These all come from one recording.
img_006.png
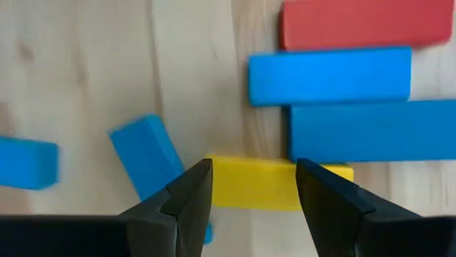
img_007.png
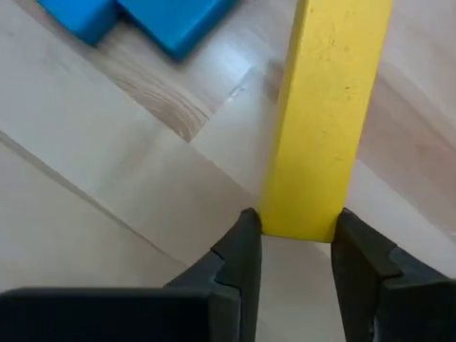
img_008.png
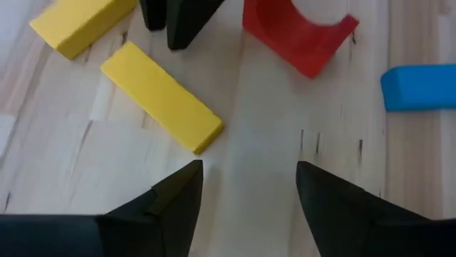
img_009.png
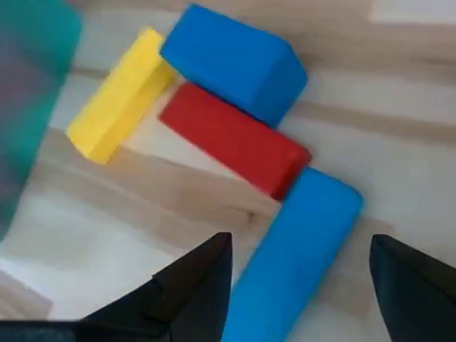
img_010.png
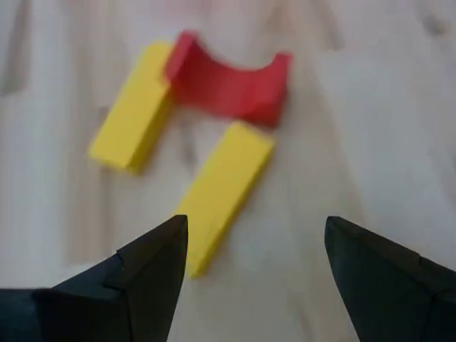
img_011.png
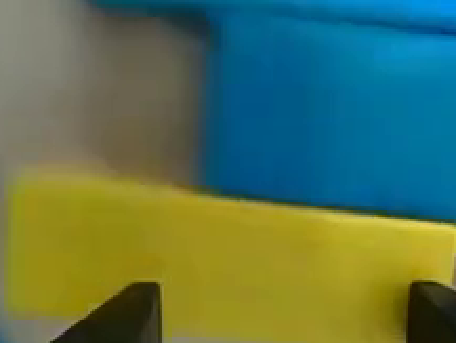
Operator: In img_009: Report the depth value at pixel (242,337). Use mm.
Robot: About 131 mm.
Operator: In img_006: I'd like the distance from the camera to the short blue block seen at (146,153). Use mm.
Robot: About 123 mm.
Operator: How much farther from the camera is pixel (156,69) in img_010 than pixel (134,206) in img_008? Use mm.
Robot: 111 mm.
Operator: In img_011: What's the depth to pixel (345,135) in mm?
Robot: About 109 mm.
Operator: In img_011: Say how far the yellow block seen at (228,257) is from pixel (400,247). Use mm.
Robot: About 28 mm.
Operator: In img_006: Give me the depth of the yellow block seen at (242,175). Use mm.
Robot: About 118 mm.
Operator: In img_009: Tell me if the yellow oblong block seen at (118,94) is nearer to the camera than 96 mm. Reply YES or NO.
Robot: NO.
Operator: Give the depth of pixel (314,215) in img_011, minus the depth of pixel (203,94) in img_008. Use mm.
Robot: -37 mm.
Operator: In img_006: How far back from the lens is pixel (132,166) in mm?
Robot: About 123 mm.
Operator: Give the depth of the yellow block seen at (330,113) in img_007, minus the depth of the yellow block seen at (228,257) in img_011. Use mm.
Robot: -23 mm.
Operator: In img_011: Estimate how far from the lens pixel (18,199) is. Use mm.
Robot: About 110 mm.
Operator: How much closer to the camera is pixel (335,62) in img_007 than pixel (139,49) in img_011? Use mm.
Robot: 37 mm.
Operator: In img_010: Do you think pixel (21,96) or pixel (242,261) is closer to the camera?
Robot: Pixel (242,261).
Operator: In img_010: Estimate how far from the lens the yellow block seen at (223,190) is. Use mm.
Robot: About 148 mm.
